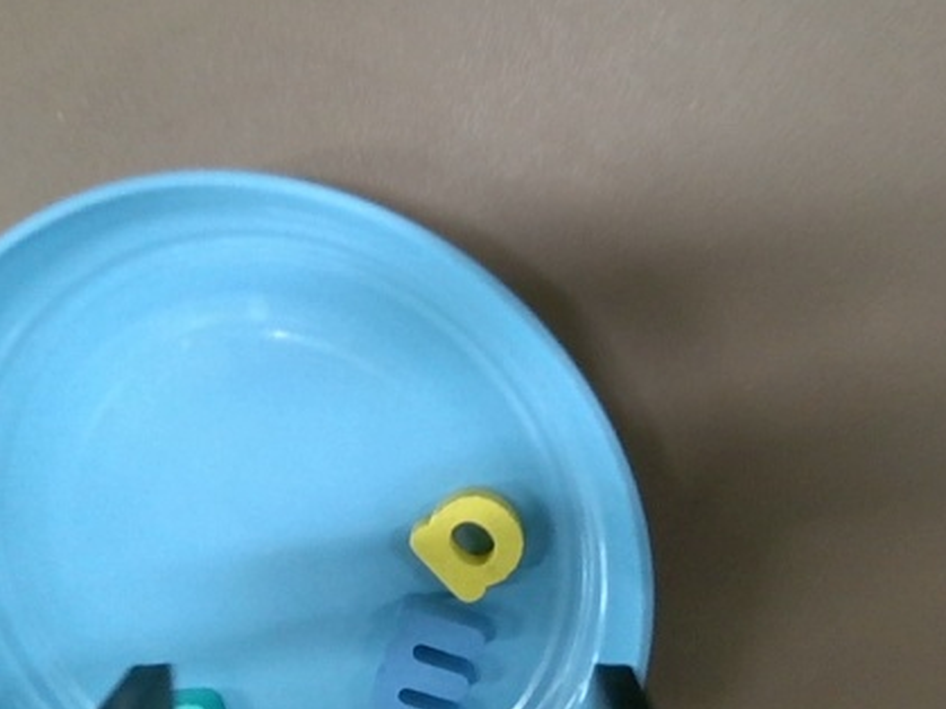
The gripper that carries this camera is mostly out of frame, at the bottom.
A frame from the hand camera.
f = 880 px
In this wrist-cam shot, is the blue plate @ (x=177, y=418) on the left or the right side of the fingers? left
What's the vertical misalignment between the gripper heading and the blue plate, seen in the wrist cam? 1.7 in up
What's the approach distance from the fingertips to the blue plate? about 2.4 in
